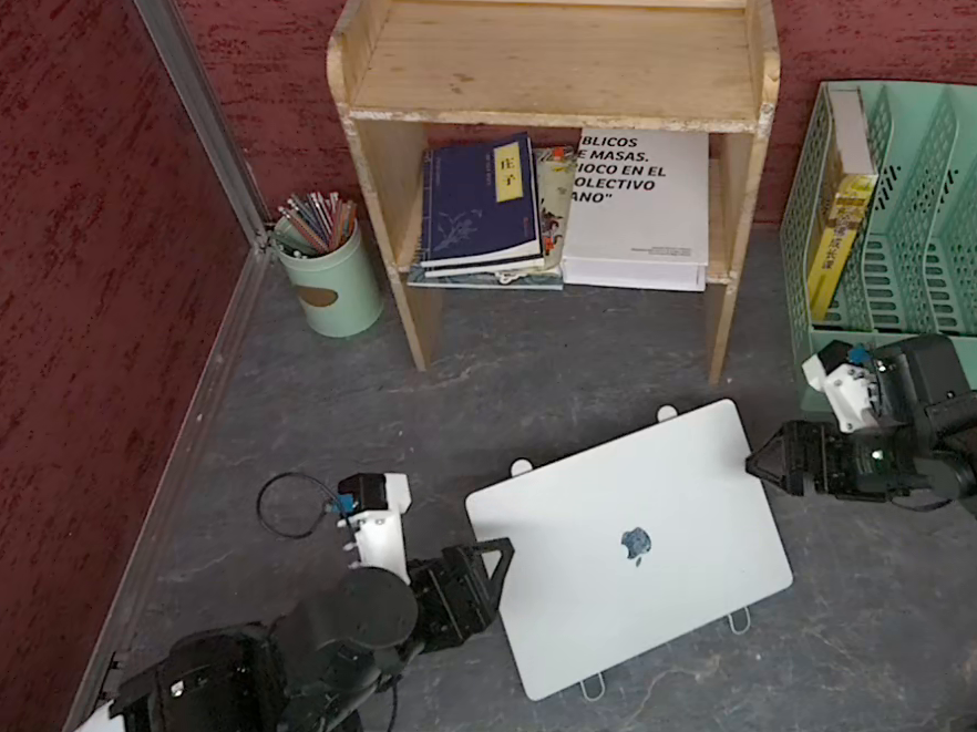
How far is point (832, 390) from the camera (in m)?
0.763
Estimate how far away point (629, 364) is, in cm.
107.5
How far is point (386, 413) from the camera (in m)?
1.025
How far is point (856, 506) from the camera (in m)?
0.953
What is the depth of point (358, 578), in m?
0.517
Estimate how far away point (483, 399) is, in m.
1.043
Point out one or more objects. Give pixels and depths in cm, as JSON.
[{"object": "green pencil cup", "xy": [348, 303], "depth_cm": 106.7}, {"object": "yellow book", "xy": [825, 288], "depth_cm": 106.5}]
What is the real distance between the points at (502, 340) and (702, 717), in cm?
52.7
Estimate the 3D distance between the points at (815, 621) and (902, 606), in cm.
9.9
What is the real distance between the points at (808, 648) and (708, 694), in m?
0.119
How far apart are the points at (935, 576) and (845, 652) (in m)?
0.146
